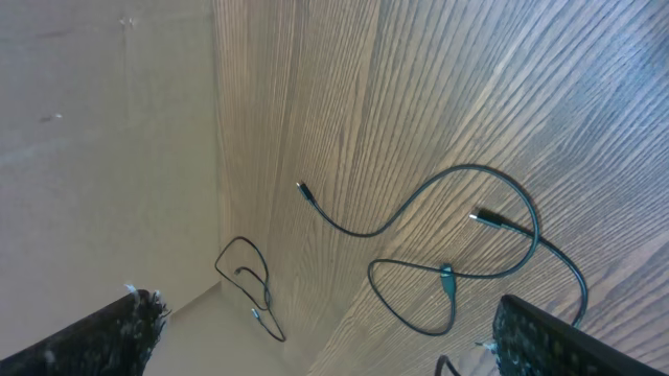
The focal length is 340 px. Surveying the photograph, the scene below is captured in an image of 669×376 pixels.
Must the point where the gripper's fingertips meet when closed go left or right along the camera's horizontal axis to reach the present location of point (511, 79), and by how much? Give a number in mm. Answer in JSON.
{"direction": "right", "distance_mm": 141}

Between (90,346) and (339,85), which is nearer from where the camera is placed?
(90,346)

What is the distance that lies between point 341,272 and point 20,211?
18.03 inches

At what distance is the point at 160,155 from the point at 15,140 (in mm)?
193

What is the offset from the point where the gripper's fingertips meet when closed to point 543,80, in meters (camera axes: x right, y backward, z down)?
(0.157, -0.155, -0.113)

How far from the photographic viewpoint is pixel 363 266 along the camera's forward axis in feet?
1.667

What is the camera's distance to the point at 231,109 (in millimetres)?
553

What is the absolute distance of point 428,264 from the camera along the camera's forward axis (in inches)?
16.37

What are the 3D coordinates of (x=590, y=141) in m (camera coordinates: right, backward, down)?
(0.190, -0.247, -0.033)

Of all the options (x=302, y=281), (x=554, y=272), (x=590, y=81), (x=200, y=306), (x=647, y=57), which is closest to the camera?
(x=647, y=57)

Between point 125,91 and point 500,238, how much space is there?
496mm

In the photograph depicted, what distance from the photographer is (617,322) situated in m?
0.295

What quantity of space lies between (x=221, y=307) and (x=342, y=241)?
72.0cm

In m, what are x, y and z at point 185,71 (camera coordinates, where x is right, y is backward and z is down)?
(-0.218, -0.504, -0.172)

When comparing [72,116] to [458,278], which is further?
[72,116]

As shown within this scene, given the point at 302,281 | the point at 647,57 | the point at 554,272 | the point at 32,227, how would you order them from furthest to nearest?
1. the point at 302,281
2. the point at 32,227
3. the point at 554,272
4. the point at 647,57

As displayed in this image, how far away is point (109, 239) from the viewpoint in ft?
1.977

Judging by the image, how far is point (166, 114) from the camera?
1.730 feet

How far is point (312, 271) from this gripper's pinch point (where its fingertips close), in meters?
0.542

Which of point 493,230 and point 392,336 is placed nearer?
point 493,230

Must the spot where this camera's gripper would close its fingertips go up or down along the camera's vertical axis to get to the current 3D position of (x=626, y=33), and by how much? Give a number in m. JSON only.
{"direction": "up", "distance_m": 0.130}

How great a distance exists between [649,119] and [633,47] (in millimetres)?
48

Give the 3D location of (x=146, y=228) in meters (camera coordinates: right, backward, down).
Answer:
(-0.360, -0.657, 0.082)

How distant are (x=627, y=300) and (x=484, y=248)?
117 mm

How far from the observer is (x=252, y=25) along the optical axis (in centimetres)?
43.0

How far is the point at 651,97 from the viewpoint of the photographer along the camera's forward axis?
21.5 centimetres

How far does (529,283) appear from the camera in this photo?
334 mm
